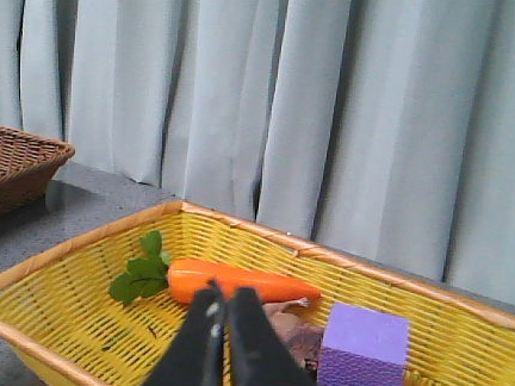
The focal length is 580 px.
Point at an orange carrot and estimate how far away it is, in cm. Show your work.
Position in the image: (190, 274)
Opposite edges: (168, 281), (302, 281)
Apparent size = 302 - 168 = 134 px
Actual size: about 12.3 cm
Depth = focal length * actual size / apparent size = 580 * 12.3 / 134 = 53.2 cm
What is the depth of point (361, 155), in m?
0.711
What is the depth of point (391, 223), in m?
0.695
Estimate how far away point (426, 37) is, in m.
0.624
